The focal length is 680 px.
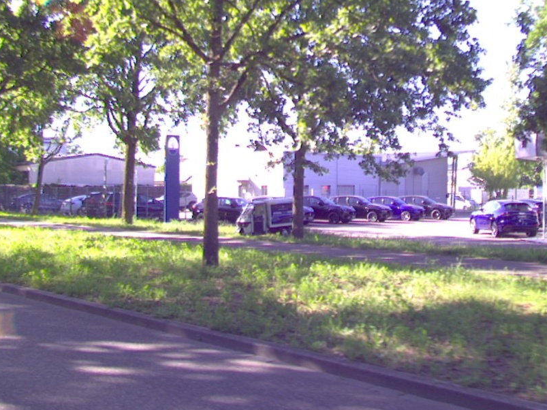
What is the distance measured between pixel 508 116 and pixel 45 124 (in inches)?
1892

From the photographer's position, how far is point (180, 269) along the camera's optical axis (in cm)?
1208

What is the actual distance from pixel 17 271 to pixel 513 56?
418 inches

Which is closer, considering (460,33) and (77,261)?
(460,33)

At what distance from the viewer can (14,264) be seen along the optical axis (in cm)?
1334

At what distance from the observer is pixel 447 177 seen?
61867mm

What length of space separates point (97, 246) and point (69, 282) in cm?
750

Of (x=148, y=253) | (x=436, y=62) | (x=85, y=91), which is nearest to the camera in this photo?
(x=436, y=62)

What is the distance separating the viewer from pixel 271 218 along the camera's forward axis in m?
27.4

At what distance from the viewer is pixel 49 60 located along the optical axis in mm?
21417

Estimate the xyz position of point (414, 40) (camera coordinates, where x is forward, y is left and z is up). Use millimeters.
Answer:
(10866, -2327, 2626)

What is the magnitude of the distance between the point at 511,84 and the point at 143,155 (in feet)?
74.6

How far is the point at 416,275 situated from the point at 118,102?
17.4 meters

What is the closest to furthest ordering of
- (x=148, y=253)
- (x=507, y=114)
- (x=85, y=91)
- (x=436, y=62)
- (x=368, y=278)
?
(x=368, y=278), (x=436, y=62), (x=148, y=253), (x=85, y=91), (x=507, y=114)

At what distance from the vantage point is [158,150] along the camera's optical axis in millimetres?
30563

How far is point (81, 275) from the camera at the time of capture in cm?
1152

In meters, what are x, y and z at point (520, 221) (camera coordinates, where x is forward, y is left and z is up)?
(29.26, -11.01, -0.72)

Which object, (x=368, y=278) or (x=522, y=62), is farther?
(x=522, y=62)

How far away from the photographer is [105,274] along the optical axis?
1147 centimetres

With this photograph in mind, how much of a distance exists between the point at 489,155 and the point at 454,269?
165ft

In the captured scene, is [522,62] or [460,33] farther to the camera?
[522,62]

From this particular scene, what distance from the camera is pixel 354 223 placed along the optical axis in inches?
1779

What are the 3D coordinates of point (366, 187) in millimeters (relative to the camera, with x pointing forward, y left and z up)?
(55720, -7811, 1415)
